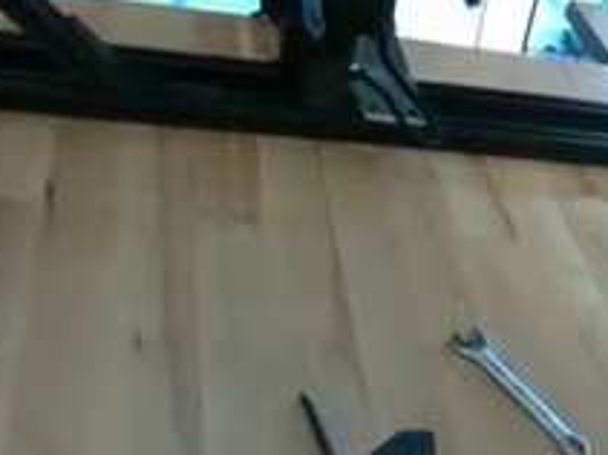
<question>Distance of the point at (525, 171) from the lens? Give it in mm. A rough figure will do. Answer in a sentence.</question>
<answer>The point at (525, 171) sits about 719 mm away.</answer>
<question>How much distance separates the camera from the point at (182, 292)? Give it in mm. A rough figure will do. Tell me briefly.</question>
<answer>Roughly 553 mm from the viewpoint.</answer>
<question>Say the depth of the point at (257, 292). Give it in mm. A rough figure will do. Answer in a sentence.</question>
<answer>Its depth is about 562 mm.</answer>
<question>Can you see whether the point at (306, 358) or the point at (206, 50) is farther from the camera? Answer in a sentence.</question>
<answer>The point at (206, 50) is farther.</answer>
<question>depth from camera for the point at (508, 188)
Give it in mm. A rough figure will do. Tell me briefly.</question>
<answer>Estimated at 695 mm.</answer>
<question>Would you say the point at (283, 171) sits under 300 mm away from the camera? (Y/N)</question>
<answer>N.</answer>
